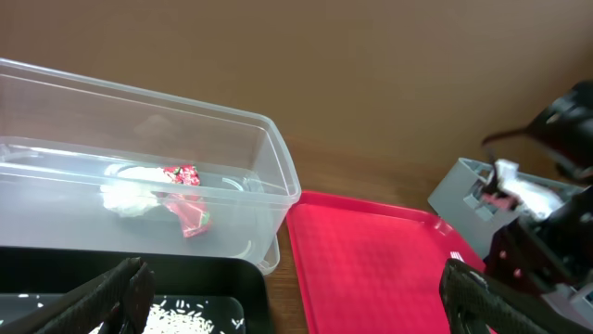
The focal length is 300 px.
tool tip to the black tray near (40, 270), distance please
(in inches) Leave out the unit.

9.0

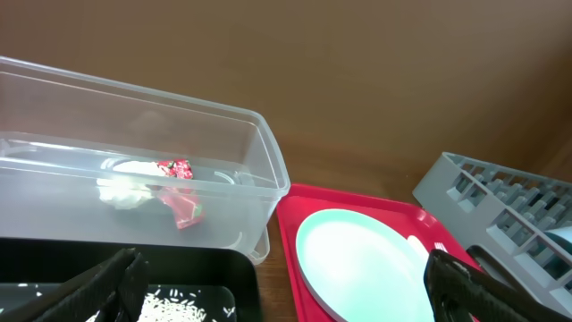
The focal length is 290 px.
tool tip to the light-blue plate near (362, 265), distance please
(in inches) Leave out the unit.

11.7

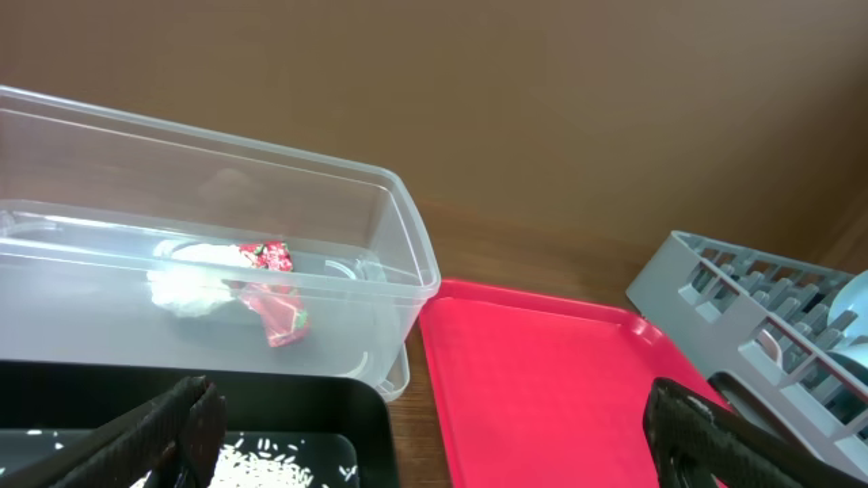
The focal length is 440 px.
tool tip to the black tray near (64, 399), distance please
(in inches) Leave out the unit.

9.0

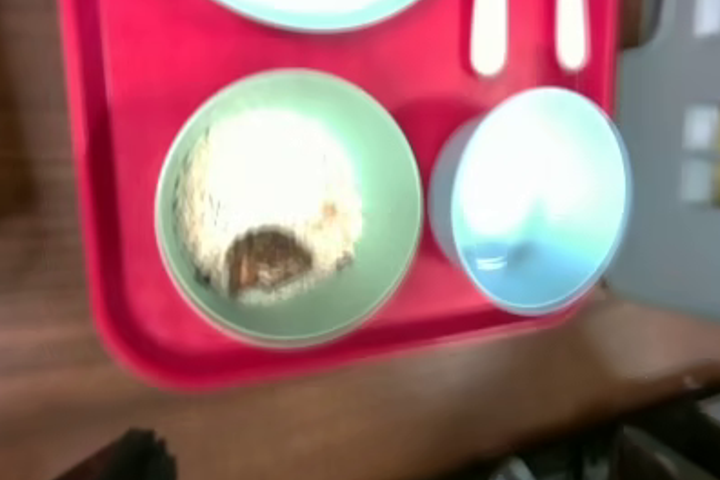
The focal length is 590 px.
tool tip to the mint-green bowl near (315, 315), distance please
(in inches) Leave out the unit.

7.7

